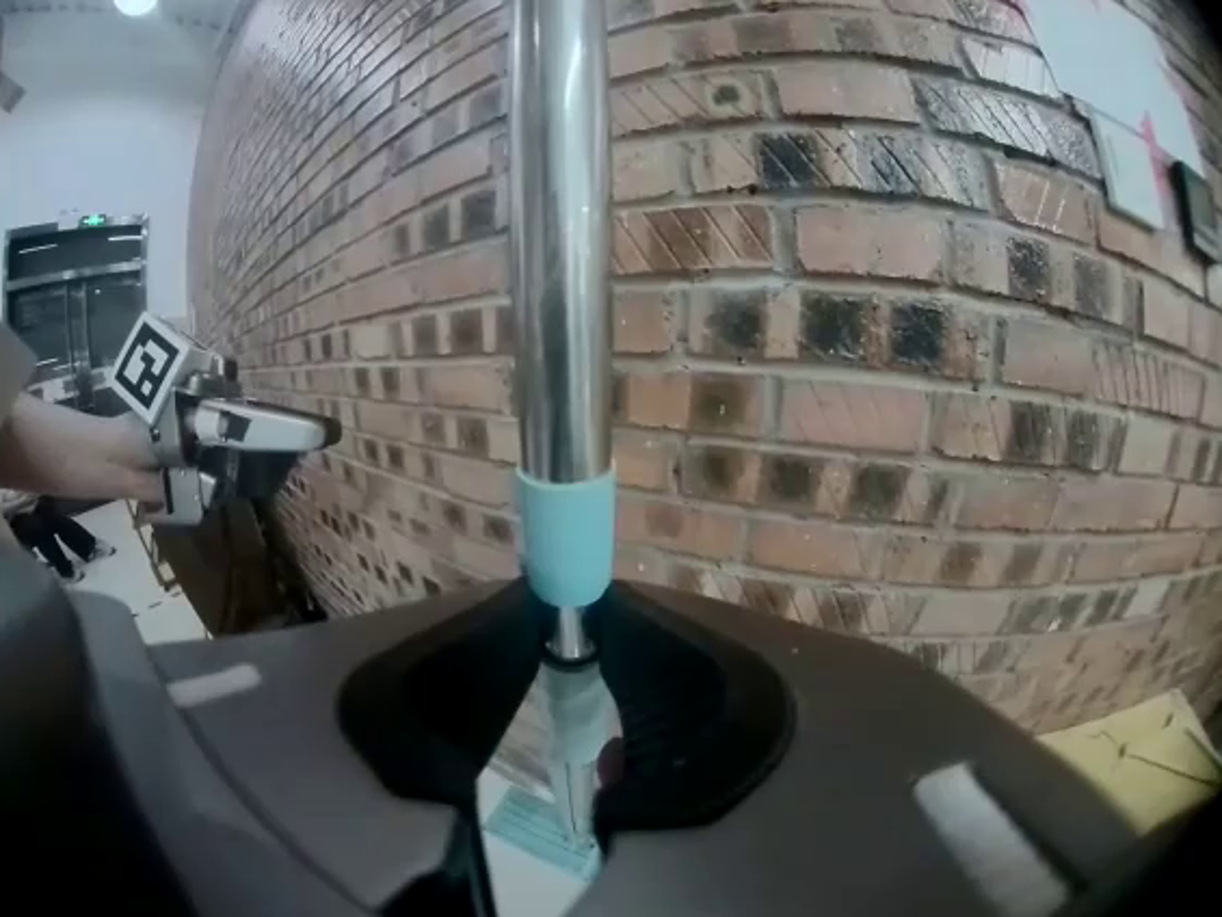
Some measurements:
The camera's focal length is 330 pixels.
Prompt: Teleop here, how wide is the teal collar so I can set the jaws in inches? Answer in a sentence.
Response: The true width of the teal collar is 1.0 in.

Prompt: How far off is the teal collar from whoever took this picture in inches? Answer in a sentence.
Response: The camera sees the teal collar at a depth of 3.2 in.

Prompt: The mop is how far from the camera in inches? Answer in a sentence.
Response: Seen from the camera, the mop lies at a depth of 2.3 in.

